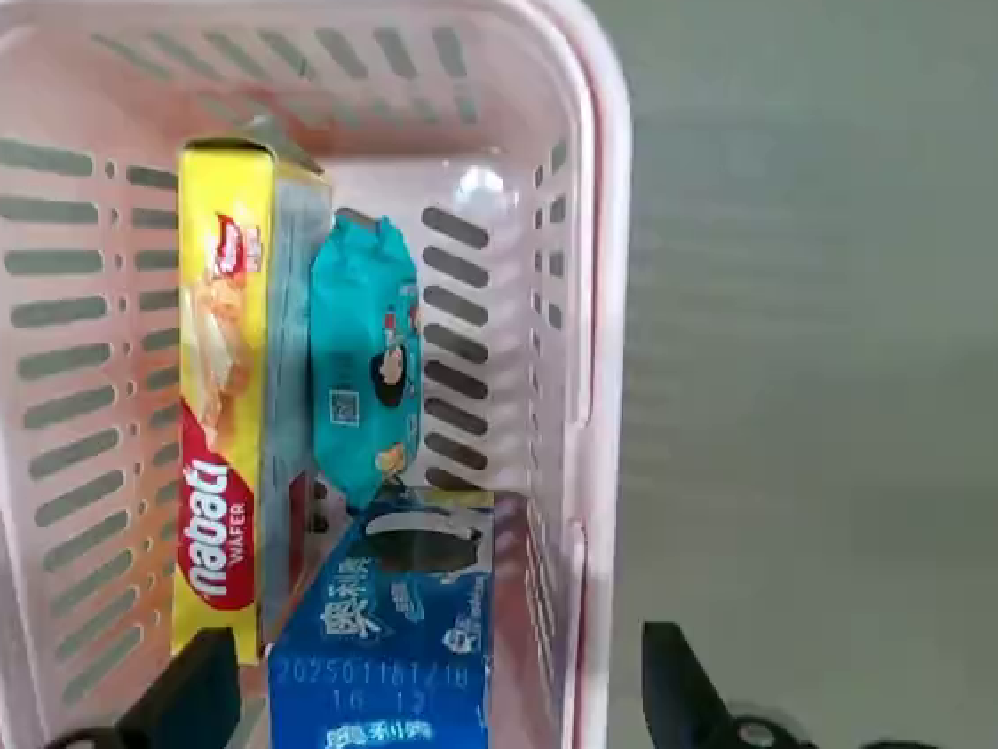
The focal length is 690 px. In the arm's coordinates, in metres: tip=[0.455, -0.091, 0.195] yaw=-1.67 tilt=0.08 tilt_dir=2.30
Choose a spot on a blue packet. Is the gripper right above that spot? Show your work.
Blue packet: at (384, 670)
Spot straight below the gripper: (487, 433)
Gap right in the picture ≈ -0.018 m
Gap up in the picture ≈ -0.021 m
Picture right, in the arm's axes = (cos(yaw), sin(yaw)) = (cos(-1.67), sin(-1.67)) = (-0.099, -0.995)
Picture up, in the arm's axes = (-sin(yaw), cos(yaw)) = (0.995, -0.099)
Move = gap right * picture right + gap up * picture up = -0.018 * (-0.099, -0.995) + (-0.021) * (0.995, -0.099) = (-0.019, 0.020) m
Goal = tip + move = (0.455, -0.091) + (-0.019, 0.020) = (0.436, -0.071) m
Length of the move = sqrt((-0.019)^2 + 0.020^2) = 0.028 m
Lined up (within 0.02 m)? 0.028 >= 0.02, so no
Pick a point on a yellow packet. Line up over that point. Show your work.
Yellow packet: at (224, 439)
Spot straight below the gripper: (487, 433)
Gap right in the picture ≈ -0.091 m
Gap up in the picture ≈ 0.021 m
Picture right, in the arm's axes = (cos(yaw), sin(yaw)) = (cos(-1.67), sin(-1.67)) = (-0.099, -0.995)
Picture up, in the arm's axes = (-sin(yaw), cos(yaw)) = (0.995, -0.099)
Move = gap right * picture right + gap up * picture up = -0.091 * (-0.099, -0.995) + 0.021 * (0.995, -0.099) = (0.030, 0.088) m
Goal = tip + move = (0.455, -0.091) + (0.030, 0.088) = (0.485, -0.003) m
Length of the move = sqrt(0.030^2 + 0.088^2) = 0.093 m
Lined up to begin with (within 0.02 m)? 0.093 >= 0.02, so no
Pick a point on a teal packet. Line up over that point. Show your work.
Teal packet: at (366, 377)
Spot straight below the gripper: (487, 433)
Gap right in the picture ≈ -0.048 m
Gap up in the picture ≈ 0.036 m
Picture right, in the arm's axes = (cos(yaw), sin(yaw)) = (cos(-1.67), sin(-1.67)) = (-0.099, -0.995)
Picture up, in the arm's axes = (-sin(yaw), cos(yaw)) = (0.995, -0.099)
Move = gap right * picture right + gap up * picture up = -0.048 * (-0.099, -0.995) + 0.036 * (0.995, -0.099) = (0.041, 0.044) m
Goal = tip + move = (0.455, -0.091) + (0.041, 0.044) = (0.496, -0.047) m
Length of the move = sqrt(0.041^2 + 0.044^2) = 0.060 m
Lined up to begin with (within 0.02 m)? 0.060 >= 0.02, so no
